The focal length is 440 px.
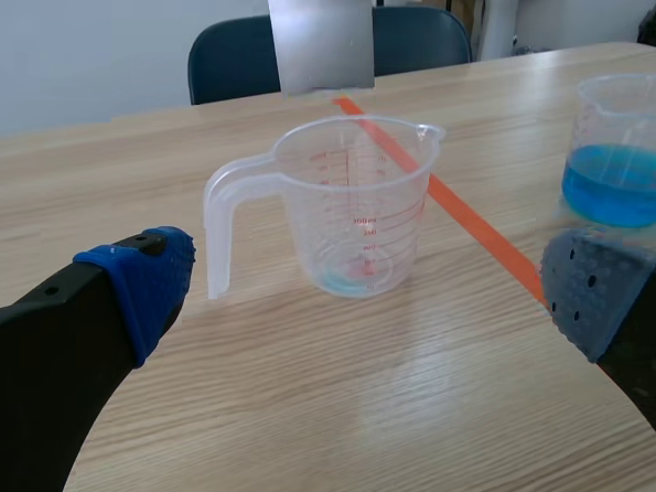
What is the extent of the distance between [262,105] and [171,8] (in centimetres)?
49.8

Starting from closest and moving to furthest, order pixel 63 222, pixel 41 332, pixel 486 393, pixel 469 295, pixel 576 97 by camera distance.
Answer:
pixel 41 332 → pixel 486 393 → pixel 469 295 → pixel 63 222 → pixel 576 97

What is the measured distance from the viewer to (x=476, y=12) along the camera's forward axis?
2.27 metres

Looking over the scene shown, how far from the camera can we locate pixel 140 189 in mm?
401

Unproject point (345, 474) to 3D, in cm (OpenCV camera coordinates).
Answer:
(0.8, 10.0, 18.6)

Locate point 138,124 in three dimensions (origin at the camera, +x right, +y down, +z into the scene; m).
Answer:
(-0.233, -0.150, 0.532)

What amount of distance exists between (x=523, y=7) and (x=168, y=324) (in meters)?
2.65

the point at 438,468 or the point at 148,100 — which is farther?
the point at 148,100

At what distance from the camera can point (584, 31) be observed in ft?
6.99

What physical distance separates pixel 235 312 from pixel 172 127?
0.33 m

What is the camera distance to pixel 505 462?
186 millimetres

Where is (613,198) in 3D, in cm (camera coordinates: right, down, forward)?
(19.9, -3.3, 30.0)

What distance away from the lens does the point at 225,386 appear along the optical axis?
0.23 m

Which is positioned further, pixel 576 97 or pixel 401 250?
pixel 576 97

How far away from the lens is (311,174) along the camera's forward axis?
0.28 meters

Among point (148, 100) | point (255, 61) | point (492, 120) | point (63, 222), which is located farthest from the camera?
point (148, 100)

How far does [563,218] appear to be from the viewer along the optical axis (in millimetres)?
329

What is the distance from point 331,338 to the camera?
248mm

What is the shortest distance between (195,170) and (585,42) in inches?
95.36

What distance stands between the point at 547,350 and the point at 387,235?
4.23 inches

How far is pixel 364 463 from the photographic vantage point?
0.19m

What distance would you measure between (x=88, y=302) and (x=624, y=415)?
0.759 ft

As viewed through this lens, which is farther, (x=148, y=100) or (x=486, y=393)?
(x=148, y=100)
